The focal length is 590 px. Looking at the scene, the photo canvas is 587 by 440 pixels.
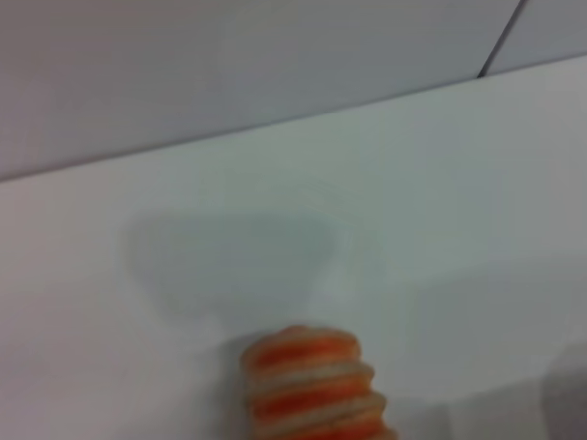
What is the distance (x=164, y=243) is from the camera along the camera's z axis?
1.337 ft

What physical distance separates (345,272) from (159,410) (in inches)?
5.83

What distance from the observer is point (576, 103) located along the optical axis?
18.18 inches

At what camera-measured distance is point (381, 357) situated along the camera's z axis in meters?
0.376

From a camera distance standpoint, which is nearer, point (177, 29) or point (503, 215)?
point (177, 29)

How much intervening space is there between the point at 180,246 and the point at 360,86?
0.173m

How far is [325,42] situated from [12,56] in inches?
7.04

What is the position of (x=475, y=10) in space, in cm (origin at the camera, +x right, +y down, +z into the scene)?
(11.3, -13.1, 37.3)

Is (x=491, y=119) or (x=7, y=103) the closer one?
(x=7, y=103)

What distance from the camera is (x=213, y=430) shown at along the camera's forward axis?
354 millimetres

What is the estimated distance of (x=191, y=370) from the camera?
37.0cm

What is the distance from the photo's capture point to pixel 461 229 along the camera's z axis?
0.419 meters

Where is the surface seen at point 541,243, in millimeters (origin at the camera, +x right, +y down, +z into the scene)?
(173, 16, 417)

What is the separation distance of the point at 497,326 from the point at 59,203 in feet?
1.021

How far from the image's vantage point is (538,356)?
381mm

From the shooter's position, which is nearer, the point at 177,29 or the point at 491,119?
the point at 177,29

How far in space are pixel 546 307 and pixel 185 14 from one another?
0.292 metres

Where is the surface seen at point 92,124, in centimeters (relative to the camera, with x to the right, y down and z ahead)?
(-13.3, -6.3, 39.1)

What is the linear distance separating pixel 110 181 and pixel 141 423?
0.562 ft

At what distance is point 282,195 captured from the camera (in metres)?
0.426

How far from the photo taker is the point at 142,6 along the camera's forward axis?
0.997 feet
